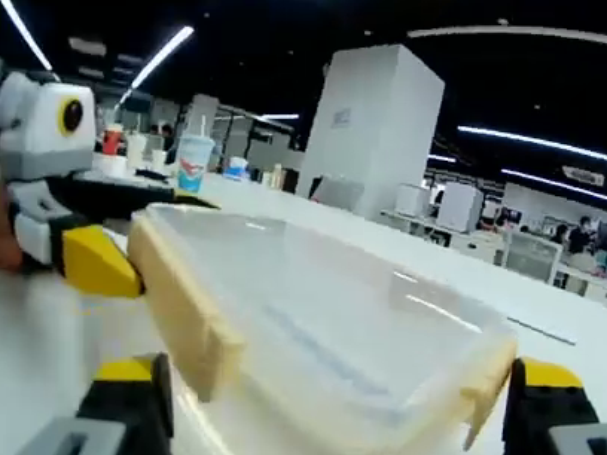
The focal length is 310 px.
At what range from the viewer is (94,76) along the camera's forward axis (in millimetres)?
4655

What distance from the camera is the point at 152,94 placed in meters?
5.20

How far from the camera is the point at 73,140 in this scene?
6.97 inches

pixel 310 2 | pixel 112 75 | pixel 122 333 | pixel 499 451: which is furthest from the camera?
pixel 112 75

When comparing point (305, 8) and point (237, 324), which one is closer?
point (237, 324)

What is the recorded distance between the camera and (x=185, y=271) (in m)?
0.10

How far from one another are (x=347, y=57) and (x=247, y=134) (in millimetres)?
2562

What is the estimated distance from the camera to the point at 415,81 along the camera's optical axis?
3111mm

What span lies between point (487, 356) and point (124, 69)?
22.175 ft

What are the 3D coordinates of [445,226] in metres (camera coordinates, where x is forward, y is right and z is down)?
(2.419, 1.176, -0.004)

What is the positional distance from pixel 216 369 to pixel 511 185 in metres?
6.56

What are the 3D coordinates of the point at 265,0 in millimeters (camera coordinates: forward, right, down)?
(2860, -495, -2555)

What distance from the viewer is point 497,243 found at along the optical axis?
208.0 centimetres

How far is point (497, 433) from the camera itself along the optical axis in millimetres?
135

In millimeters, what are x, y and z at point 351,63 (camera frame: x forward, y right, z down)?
(3299, 534, -1936)

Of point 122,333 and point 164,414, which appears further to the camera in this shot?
point 122,333

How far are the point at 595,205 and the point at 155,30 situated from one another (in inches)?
337.90

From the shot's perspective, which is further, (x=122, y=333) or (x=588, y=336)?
(x=588, y=336)

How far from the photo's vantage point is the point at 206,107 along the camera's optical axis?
5620mm

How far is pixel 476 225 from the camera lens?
2.48 meters

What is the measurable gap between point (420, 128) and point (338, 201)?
6.664 ft

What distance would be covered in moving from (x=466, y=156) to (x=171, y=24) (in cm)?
544.8

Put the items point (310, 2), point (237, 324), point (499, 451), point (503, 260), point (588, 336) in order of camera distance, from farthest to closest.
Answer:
point (310, 2), point (503, 260), point (588, 336), point (499, 451), point (237, 324)
